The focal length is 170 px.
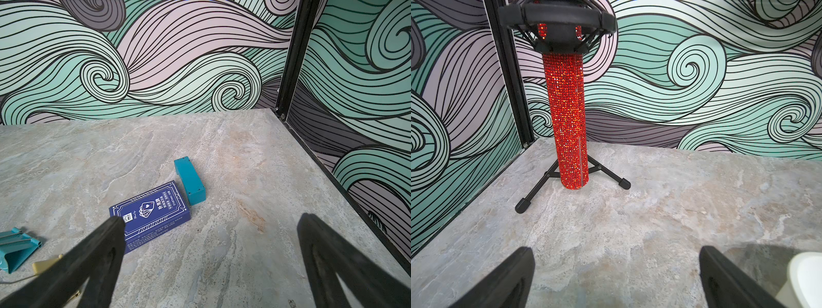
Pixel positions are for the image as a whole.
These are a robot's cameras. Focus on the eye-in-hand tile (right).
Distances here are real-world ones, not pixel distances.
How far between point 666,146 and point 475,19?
506mm

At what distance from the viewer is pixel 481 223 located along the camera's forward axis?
252 mm

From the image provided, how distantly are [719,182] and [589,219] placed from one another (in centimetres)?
27.0

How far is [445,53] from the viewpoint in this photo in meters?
0.299

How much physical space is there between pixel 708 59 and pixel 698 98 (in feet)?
0.269

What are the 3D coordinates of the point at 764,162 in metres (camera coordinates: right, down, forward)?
(0.374, 0.020, 0.438)

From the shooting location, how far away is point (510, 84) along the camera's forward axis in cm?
44.4

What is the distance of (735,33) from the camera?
0.377 m

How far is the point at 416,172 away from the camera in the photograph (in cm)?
27.5

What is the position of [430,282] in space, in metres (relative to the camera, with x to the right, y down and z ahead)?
(-0.207, 0.134, 0.188)

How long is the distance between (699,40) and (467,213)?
53.9cm

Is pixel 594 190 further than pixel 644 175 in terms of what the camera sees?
No

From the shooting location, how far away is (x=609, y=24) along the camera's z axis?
0.640 feet

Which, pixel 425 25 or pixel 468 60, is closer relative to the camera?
pixel 425 25

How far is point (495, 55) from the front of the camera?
1.319 ft

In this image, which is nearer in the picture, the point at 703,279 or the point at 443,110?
the point at 703,279

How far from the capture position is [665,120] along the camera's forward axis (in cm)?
46.6
